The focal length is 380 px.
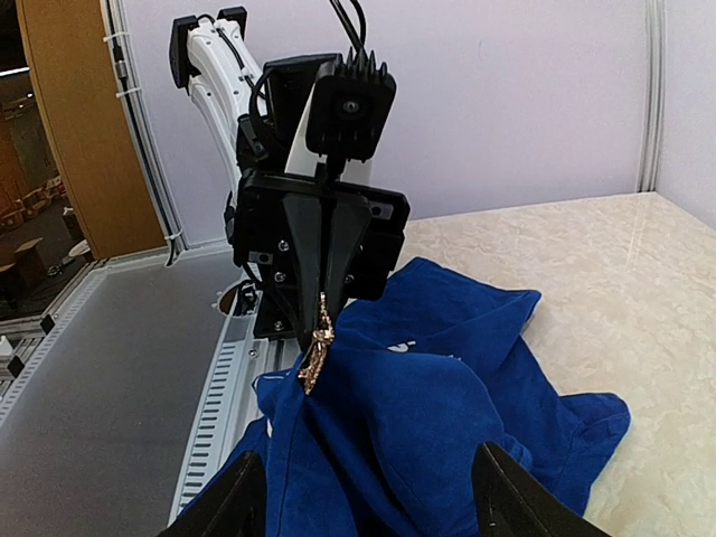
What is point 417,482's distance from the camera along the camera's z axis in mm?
157

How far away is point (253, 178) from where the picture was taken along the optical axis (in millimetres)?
196

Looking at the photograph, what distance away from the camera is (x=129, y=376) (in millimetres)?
404

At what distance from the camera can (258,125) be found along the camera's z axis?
0.297 m

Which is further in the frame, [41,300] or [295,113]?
[41,300]

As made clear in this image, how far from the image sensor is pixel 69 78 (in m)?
0.927

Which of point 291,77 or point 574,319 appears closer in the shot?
point 291,77

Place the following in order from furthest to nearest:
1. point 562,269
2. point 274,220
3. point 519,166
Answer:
point 519,166, point 562,269, point 274,220

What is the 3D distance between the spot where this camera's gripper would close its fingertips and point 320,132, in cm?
14.1

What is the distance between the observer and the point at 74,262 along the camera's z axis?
268.7 cm

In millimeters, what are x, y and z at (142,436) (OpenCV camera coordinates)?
(-227, 173, 324)

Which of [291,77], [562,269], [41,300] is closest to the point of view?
[291,77]

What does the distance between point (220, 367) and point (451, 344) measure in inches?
10.00

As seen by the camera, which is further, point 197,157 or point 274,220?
point 197,157

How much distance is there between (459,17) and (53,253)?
3.966 m

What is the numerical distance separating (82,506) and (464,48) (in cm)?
80.8

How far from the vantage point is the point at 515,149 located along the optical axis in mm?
653

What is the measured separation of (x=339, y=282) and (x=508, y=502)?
0.391 feet

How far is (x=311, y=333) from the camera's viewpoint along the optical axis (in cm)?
15.2

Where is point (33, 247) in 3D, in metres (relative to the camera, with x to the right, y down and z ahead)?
(-2.867, -0.193, 2.462)

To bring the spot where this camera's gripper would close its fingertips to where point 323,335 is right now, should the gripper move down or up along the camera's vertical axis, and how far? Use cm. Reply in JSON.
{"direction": "up", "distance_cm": 2.7}

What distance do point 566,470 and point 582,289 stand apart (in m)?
0.268

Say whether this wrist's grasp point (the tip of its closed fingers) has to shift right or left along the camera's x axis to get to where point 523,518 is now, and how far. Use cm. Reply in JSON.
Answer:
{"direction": "right", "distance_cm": 3.1}

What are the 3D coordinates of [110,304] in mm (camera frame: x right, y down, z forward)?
(-432, 60, 556)

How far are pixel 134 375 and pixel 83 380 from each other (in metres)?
0.090

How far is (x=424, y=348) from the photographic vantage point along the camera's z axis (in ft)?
1.194

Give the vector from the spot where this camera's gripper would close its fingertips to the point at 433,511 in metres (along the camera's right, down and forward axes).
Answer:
(0.033, 0.063, 0.061)
